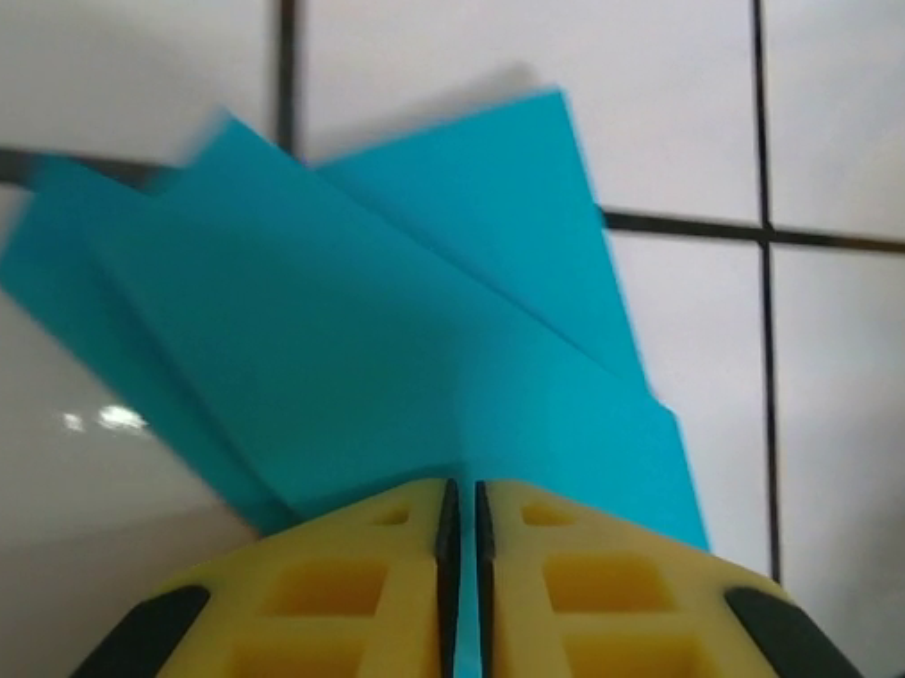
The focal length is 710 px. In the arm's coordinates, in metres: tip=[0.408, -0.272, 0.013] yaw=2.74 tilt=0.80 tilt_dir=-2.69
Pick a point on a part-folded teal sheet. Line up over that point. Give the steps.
Part-folded teal sheet: at (365, 322)
Spot straight below the gripper: (455, 507)
Error right in the image: about -0.014 m
Error up in the image: about 0.026 m
Image right, in the arm's axes = (cos(yaw), sin(yaw)) = (cos(2.74), sin(2.74)) = (-0.920, 0.391)
Image up, in the arm's axes = (-sin(yaw), cos(yaw)) = (-0.391, -0.920)
Move = error right * image right + error up * image up = -0.014 * (-0.920, 0.391) + 0.026 * (-0.391, -0.920) = (0.003, -0.029) m
New position = tip + move = (0.408, -0.272) + (0.003, -0.029) = (0.411, -0.301) m
Length of the move = sqrt(0.003^2 + (-0.029)^2) = 0.029 m
Lined up already (within 0.02 m)? 0.029 >= 0.02, so no
